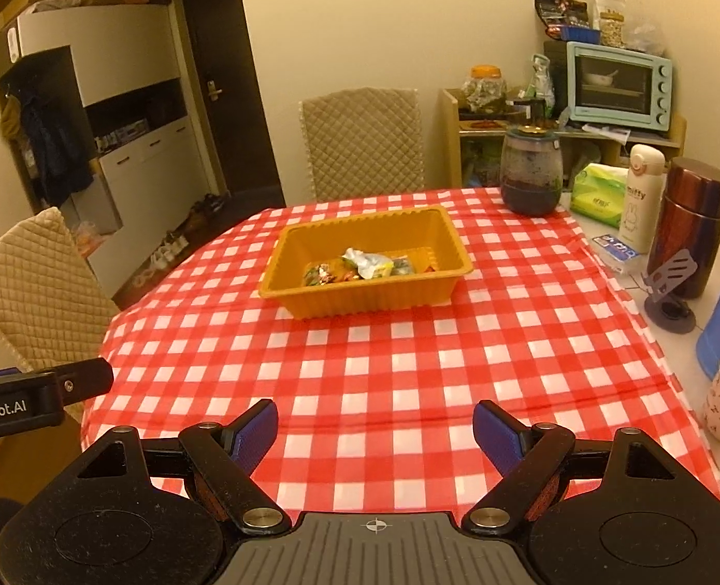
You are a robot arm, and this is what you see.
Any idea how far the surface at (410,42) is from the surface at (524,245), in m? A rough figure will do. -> They're about 1.2 meters apart.
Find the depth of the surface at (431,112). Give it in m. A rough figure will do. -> 1.5 meters.
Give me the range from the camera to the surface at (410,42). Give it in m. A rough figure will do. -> Close to 1.3 meters.
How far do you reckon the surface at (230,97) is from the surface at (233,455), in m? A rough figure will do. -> Best guess: 3.5 meters.
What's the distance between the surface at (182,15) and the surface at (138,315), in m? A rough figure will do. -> 3.3 meters or so.
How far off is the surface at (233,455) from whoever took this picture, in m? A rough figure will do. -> Looks like 0.1 meters.
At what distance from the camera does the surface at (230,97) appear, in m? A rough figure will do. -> Looks like 2.9 meters.
